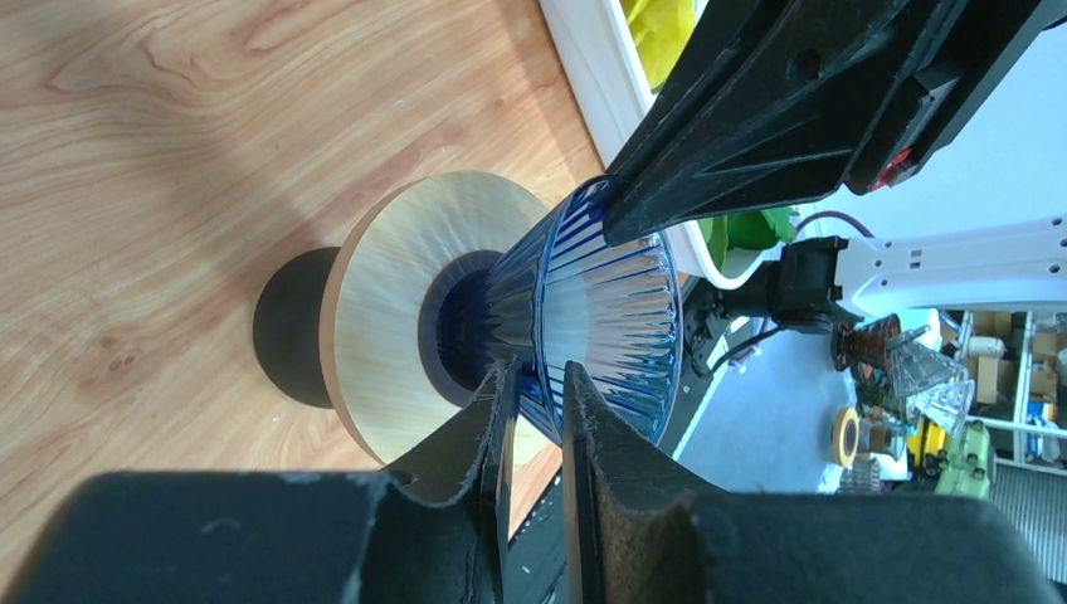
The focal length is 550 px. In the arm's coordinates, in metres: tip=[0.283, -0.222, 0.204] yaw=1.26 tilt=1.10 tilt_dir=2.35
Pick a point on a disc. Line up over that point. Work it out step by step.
Disc: pixel (457, 214)
Going straight down, the gripper lands at: (433, 358)
Error right in the image ~ 0.009 m
Error up in the image ~ 0.051 m
Image right, in the arm's axes = (cos(yaw), sin(yaw)) = (cos(1.26), sin(1.26)) = (0.306, 0.952)
Image up, in the arm's axes = (-sin(yaw), cos(yaw)) = (-0.952, 0.306)
Move = error right * image right + error up * image up = 0.009 * (0.306, 0.952) + 0.051 * (-0.952, 0.306) = (-0.046, 0.024) m
New position = tip + move = (0.283, -0.222) + (-0.046, 0.024) = (0.237, -0.198) m
Distance to move = sqrt((-0.046)**2 + 0.024**2) = 0.052 m
Lined up already (within 0.02 m)? 0.052 >= 0.02, so no
